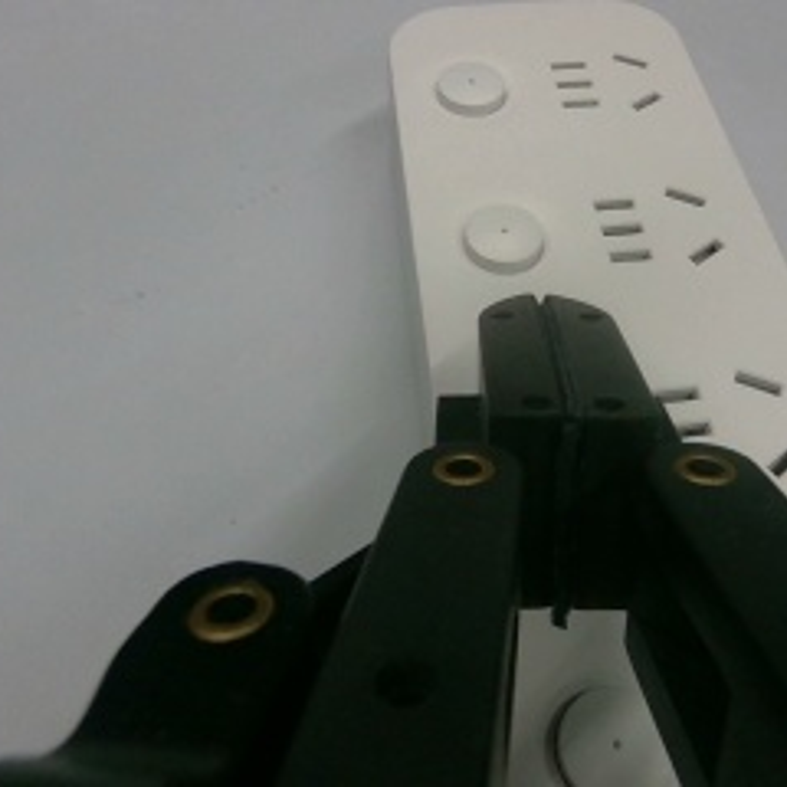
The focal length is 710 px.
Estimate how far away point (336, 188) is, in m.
0.18
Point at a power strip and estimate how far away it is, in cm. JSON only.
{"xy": [582, 201], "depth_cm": 14.0}
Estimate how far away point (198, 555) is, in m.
0.13
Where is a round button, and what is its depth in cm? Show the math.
Location: (470, 90)
Edges: (437, 90), (506, 90)
Span in pixels = 506 - 437 = 69 px
Actual span: about 1.5 cm
Depth = focal length * actual span / span in pixels = 710 * 1.5 / 69 = 15.4 cm
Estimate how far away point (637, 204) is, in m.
0.14
